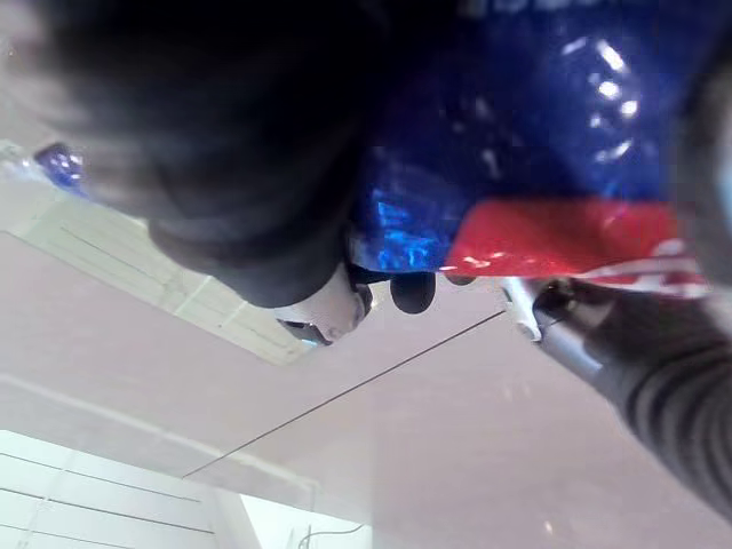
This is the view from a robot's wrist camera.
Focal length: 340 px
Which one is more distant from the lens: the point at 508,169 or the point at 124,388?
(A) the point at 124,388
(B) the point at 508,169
A
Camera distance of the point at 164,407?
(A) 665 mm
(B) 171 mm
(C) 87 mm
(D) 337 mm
A
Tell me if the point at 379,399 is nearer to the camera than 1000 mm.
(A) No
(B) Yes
B
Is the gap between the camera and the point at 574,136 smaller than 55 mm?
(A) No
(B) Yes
A
